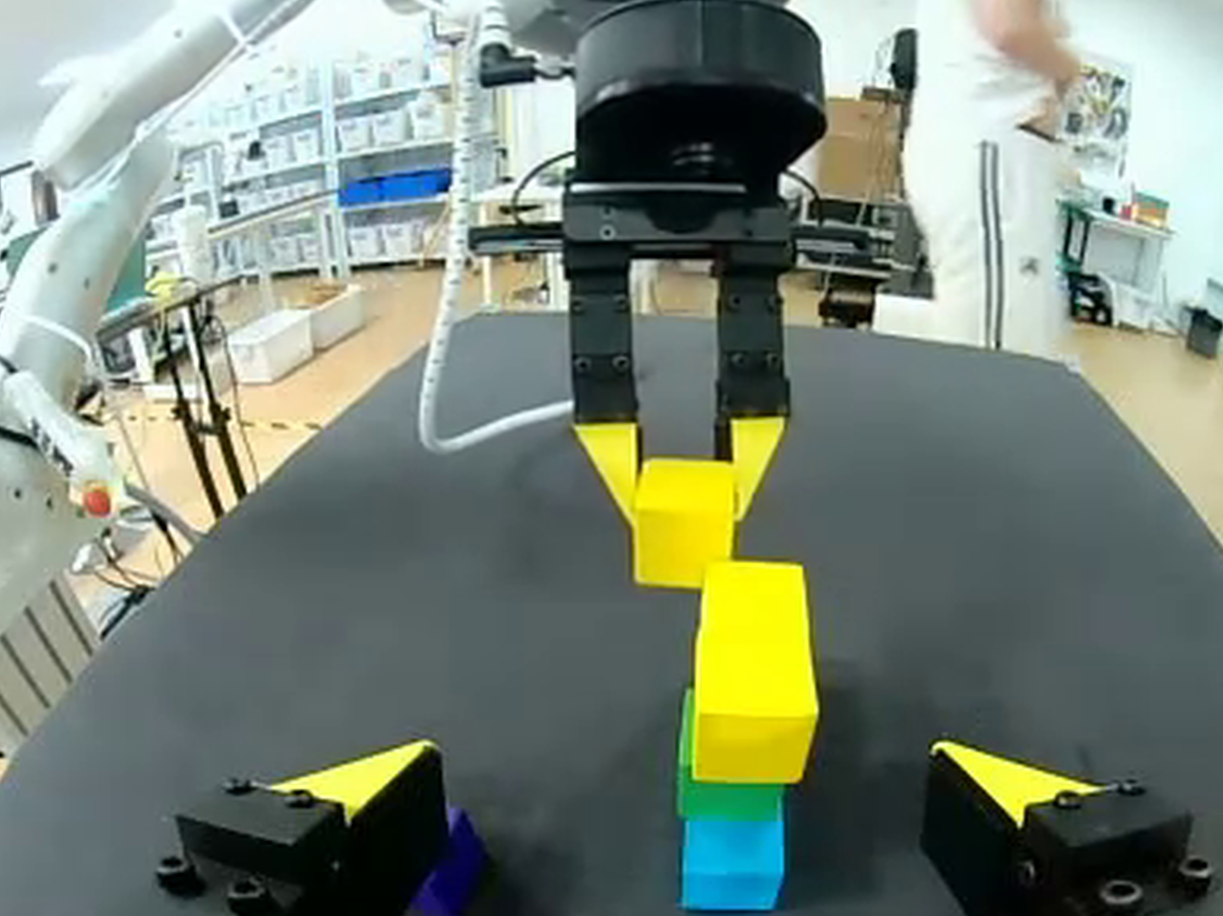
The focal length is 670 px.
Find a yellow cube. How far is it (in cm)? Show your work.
Pixel: (684, 525)
Edge pixels: (685, 462), (685, 585)
Span in pixels = 585 - 462 = 123 px
True span ≈ 4.0 cm
Depth = focal length * true span / span in pixels = 670 * 4.0 / 123 = 21.8 cm
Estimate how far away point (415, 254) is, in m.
4.131
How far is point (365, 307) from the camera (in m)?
3.387
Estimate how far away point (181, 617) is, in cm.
28.3
